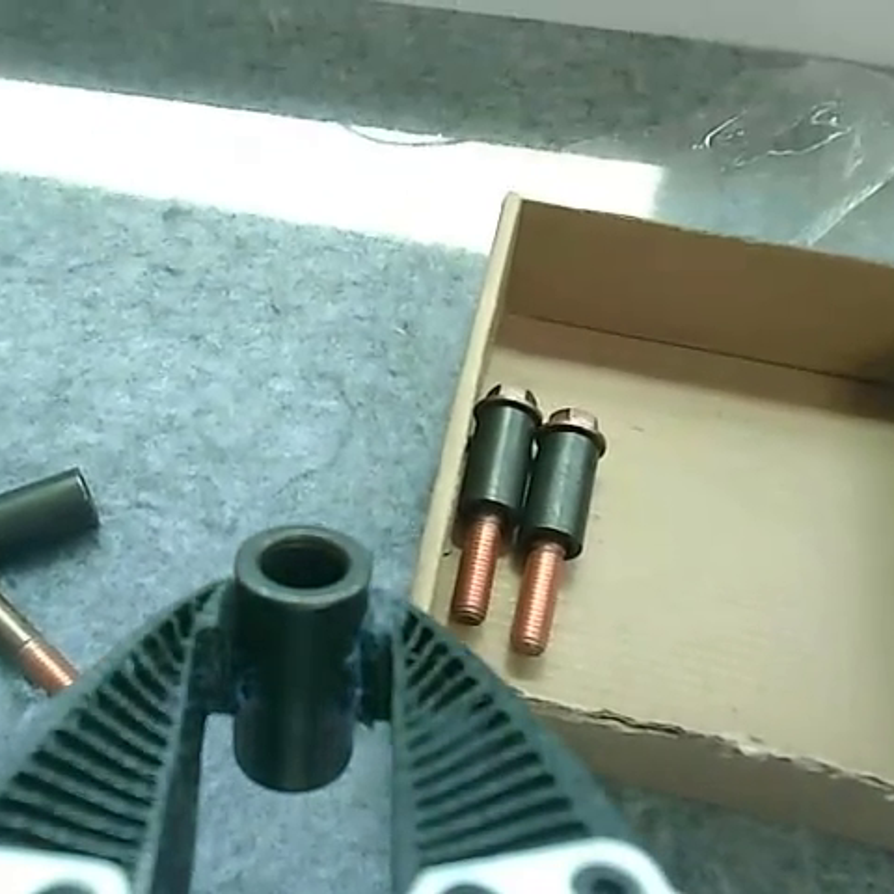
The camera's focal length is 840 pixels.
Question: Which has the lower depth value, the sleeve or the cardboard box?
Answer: the sleeve

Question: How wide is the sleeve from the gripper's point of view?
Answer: 0.017 m

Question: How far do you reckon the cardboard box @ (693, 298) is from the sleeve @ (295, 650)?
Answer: 0.214 m

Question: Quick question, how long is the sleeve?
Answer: 0.039 m

